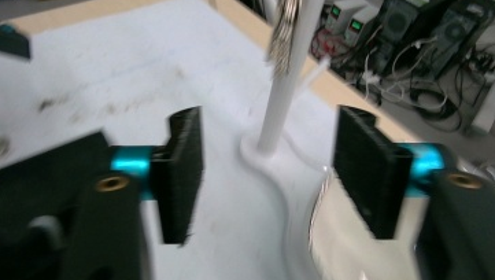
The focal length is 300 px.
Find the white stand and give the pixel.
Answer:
(284, 98)

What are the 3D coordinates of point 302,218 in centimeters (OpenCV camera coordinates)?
(4.9, 7.1, 26.8)

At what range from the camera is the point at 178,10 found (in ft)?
1.598

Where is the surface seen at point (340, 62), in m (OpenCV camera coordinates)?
(0.475, -0.395, 1.532)

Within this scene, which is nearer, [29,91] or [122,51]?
[29,91]

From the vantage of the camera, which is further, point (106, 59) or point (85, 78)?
point (106, 59)

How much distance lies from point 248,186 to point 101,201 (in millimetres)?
238

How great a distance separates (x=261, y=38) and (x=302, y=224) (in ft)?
1.024

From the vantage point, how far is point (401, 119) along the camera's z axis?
4.381 feet

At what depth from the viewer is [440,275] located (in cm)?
6.4

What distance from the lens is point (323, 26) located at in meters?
1.712

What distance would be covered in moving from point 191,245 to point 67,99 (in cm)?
22.9

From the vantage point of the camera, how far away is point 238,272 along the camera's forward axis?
0.812ft

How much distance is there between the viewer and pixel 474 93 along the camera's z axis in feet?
4.905

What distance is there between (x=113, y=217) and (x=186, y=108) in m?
0.304

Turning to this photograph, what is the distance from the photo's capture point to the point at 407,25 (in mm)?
1294

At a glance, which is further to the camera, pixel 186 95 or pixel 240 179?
pixel 186 95

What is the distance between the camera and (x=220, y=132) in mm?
339
